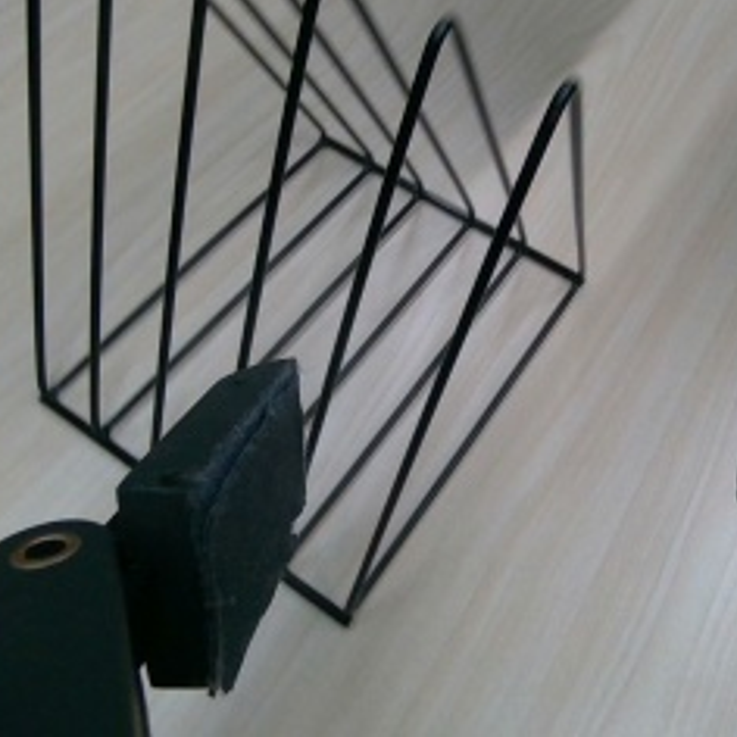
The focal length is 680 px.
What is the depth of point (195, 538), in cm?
6.8
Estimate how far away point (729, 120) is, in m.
0.404
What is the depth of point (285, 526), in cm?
9.2
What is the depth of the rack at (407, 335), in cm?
31.8
